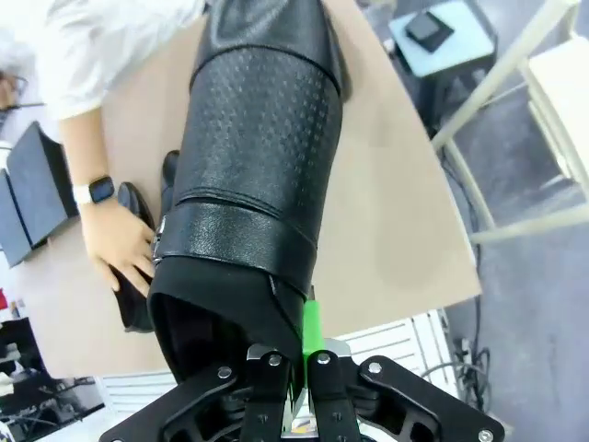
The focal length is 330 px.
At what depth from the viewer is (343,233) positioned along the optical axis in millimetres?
453

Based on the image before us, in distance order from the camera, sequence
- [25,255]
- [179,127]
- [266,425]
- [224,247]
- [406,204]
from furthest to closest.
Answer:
[25,255] → [179,127] → [406,204] → [224,247] → [266,425]

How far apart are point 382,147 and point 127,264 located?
40.0 centimetres

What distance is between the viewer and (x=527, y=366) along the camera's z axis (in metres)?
1.095

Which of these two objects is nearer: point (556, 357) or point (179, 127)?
point (179, 127)

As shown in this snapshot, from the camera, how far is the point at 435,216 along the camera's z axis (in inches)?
16.06

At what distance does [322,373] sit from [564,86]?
0.756 m

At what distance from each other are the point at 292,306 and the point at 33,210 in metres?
0.808

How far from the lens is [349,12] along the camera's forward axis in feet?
1.403

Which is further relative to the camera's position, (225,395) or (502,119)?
(502,119)

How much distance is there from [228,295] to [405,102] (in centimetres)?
39.9

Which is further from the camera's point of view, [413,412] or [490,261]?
[490,261]

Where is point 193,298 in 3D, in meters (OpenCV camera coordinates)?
(-0.033, 0.024, 0.105)

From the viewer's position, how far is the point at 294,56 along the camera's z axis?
129 mm

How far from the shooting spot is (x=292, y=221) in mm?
125

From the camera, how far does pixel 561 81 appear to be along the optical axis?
0.486 m

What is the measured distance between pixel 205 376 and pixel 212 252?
1.62 inches

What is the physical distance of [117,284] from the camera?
1.587ft

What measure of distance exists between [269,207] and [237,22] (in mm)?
86

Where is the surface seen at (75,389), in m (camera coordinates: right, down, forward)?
(-2.021, 1.487, 2.334)

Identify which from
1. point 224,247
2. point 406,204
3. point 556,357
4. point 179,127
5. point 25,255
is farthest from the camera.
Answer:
point 556,357

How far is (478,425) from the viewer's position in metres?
0.068

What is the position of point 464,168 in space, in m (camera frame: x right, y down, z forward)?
(0.625, -0.218, 1.111)
